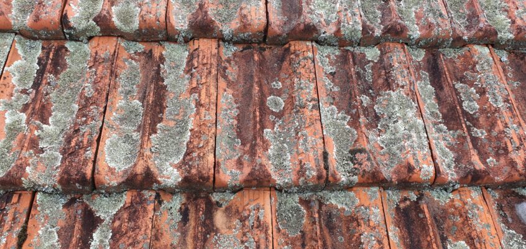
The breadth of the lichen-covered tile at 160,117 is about 21.3 centimeters.
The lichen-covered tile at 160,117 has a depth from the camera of 93.5 centimeters.
